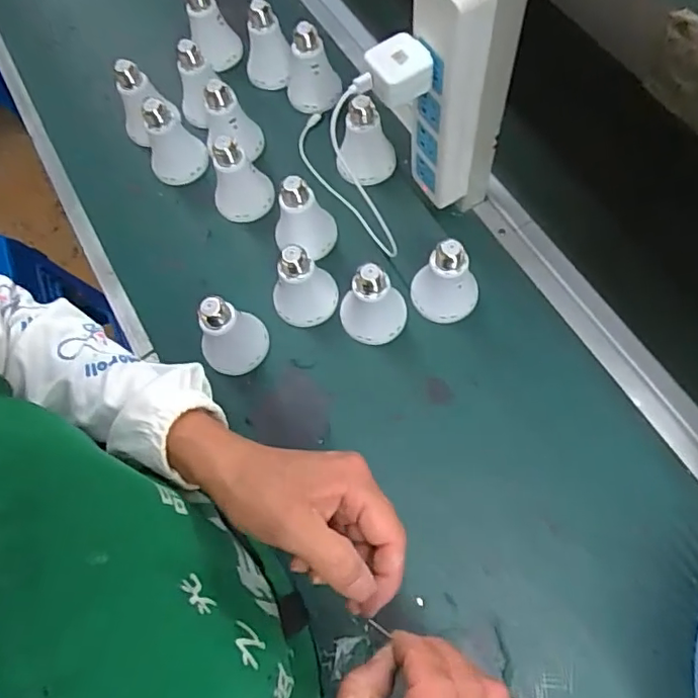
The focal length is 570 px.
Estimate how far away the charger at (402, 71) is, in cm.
42.9
